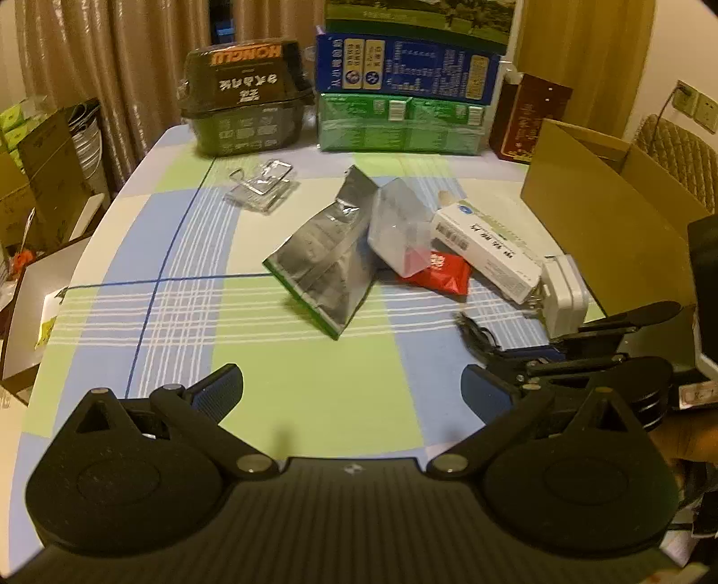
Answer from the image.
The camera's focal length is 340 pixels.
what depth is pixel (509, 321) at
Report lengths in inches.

10.9 in

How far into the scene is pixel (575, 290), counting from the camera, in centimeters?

22.5 cm

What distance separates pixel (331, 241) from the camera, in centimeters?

26.4 cm

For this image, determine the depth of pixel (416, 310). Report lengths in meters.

0.283 m

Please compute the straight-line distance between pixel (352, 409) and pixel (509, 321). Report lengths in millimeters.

161 mm

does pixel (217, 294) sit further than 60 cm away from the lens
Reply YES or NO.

NO

